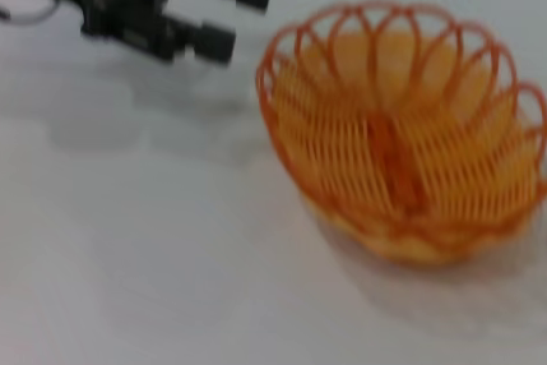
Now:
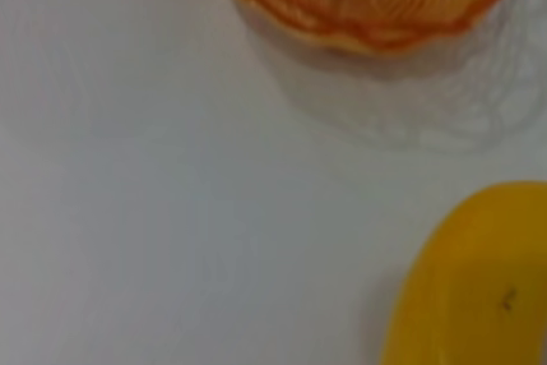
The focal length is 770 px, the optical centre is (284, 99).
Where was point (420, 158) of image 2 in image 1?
[491, 347]
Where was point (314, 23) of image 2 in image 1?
[386, 229]
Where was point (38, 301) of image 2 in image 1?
out of view
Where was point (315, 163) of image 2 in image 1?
[399, 354]
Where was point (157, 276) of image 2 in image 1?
out of view
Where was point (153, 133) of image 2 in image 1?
[258, 334]
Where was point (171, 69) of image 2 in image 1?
[271, 284]
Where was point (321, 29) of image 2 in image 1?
[392, 234]
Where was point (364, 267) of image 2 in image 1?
out of view
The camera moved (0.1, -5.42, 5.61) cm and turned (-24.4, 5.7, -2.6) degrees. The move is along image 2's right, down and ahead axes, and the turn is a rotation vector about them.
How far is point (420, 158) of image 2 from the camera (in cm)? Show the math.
In image 1: (491, 347)
Lens distortion: small
Corrected for the turn = (491, 347) rotated by (24.4, -5.7, 2.6) degrees = (399, 16)
Shift in y = 16 - 158 = -142 px
Pixels from centre = 16 - 99 = -83 px
Depth = (focal length · move down - pixels from centre · move ahead) / shift = (770 · (-5.42) - (-83) · 5.61) / (-142) = (-4173.4 - (-465.63)) / (-142) = -3707.77 / (-142) = 26.1 cm
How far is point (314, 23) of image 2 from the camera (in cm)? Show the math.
In image 1: (386, 229)
Lens distortion: small
Corrected for the turn = (386, 229) rotated by (24.4, -5.7, 2.6) degrees = (310, -102)
Shift in y = -102 - 23 = -125 px
Pixels from centre = -102 - 99 = -201 px
Depth = (focal length · move down - pixels from centre · move ahead) / shift = (770 · (-5.42) - (-201) · 5.61) / (-125) = (-4173.4 - (-1127.61)) / (-125) = -3045.79 / (-125) = 24.4 cm
